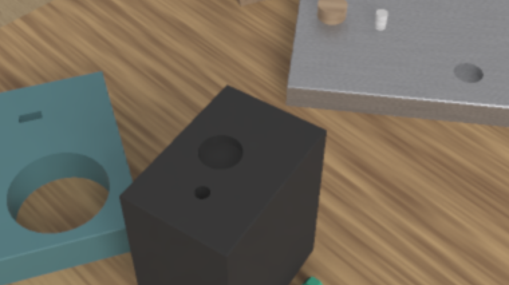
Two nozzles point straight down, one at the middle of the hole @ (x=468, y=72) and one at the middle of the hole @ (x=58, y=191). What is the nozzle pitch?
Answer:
22 centimetres
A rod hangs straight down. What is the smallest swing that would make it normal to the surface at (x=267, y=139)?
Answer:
0°
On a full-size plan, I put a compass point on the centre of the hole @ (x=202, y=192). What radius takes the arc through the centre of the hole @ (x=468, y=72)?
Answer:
18 centimetres
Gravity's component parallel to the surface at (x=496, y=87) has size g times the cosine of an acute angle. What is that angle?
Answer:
90°
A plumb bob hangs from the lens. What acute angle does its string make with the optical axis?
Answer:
42°
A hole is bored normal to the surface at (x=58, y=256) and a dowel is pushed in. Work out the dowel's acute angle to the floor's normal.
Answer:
90°
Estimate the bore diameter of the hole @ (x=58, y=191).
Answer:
5 centimetres
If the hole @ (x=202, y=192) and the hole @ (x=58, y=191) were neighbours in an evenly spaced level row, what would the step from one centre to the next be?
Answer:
8 centimetres
